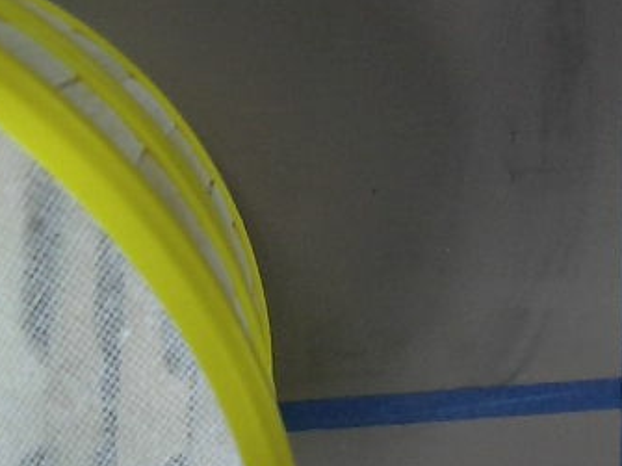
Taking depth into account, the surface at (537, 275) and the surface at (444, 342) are 33 millimetres apart.
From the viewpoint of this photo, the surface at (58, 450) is 161 millimetres away.
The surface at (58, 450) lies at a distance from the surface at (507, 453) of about 153 millimetres.
